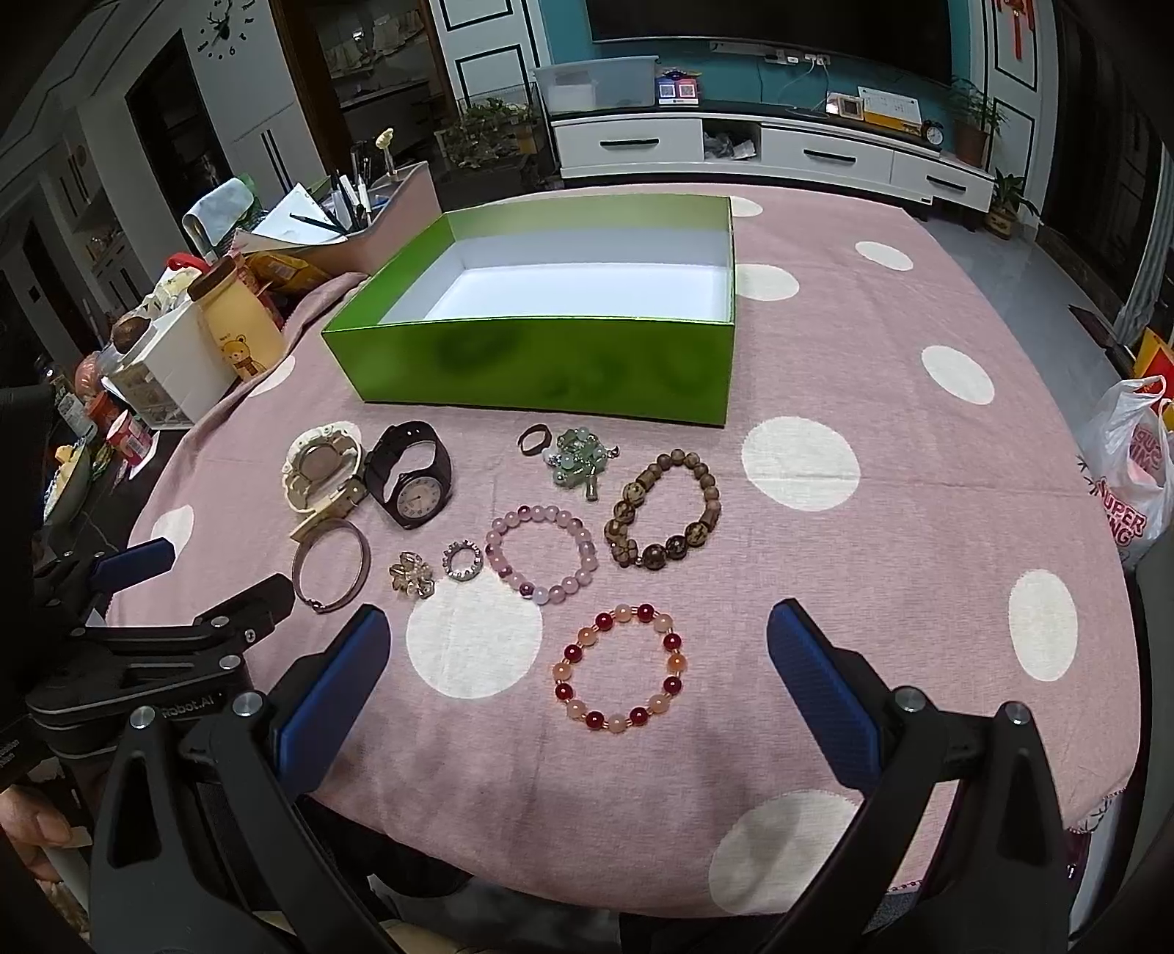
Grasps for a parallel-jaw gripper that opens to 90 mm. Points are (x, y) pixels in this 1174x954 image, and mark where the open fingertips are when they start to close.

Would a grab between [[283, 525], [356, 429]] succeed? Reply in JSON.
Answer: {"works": true}

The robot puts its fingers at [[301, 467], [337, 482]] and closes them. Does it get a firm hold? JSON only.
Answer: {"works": true}

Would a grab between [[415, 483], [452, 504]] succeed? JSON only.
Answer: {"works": true}

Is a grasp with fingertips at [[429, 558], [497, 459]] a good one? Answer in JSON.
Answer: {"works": false, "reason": "misses"}

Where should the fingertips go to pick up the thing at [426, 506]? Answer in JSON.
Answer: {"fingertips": [[395, 536], [463, 448]]}

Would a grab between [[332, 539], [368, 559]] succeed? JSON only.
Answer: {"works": false, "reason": "misses"}

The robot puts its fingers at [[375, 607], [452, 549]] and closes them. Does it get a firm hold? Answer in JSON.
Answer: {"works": true}

